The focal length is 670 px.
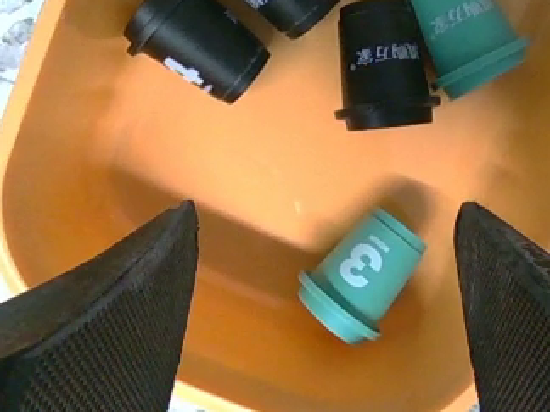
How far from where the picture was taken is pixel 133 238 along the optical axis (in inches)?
4.84

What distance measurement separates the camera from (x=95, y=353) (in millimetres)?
89

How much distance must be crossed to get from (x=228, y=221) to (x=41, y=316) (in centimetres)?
17.3

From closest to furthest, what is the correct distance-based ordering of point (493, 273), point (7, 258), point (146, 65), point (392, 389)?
1. point (493, 273)
2. point (7, 258)
3. point (392, 389)
4. point (146, 65)

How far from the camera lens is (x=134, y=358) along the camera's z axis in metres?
0.106

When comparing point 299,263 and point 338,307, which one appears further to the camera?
point 299,263

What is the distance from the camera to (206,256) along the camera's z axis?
0.263 m

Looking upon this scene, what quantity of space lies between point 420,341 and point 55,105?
14.8 centimetres

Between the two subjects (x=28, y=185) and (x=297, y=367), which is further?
(x=297, y=367)

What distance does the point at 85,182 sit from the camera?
24.5 centimetres

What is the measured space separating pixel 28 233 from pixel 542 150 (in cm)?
16.6

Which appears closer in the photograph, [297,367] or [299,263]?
[297,367]

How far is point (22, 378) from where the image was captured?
0.069 meters

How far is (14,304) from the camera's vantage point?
9.5 centimetres

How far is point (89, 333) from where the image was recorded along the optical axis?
3.41 inches

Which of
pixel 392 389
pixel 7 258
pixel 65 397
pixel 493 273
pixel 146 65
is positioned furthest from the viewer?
pixel 146 65

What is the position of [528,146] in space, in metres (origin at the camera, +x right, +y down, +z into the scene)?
(0.089, -0.021, 0.226)

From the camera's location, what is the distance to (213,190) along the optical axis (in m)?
0.259

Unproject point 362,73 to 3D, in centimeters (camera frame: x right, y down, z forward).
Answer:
(2.9, -4.4, 21.6)

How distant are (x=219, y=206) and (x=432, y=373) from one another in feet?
0.326

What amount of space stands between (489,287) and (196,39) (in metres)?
0.138

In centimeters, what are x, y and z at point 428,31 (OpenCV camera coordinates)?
(5.1, -5.8, 21.6)

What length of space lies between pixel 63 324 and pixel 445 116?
18.9cm
